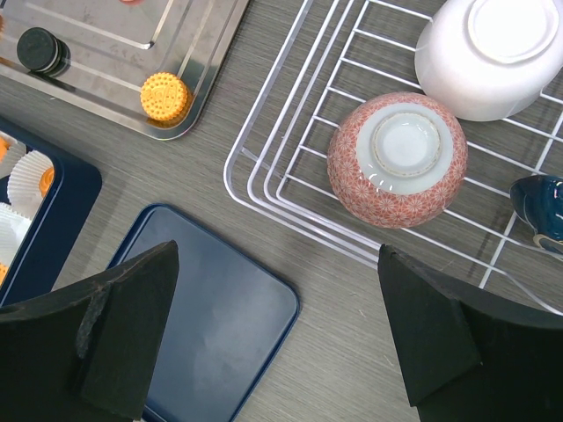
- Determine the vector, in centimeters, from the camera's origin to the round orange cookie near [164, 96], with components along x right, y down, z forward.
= -11.9, -11.5, 34.5
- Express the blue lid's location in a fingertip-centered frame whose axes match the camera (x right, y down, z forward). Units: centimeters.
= -4.5, 8.2, 18.2
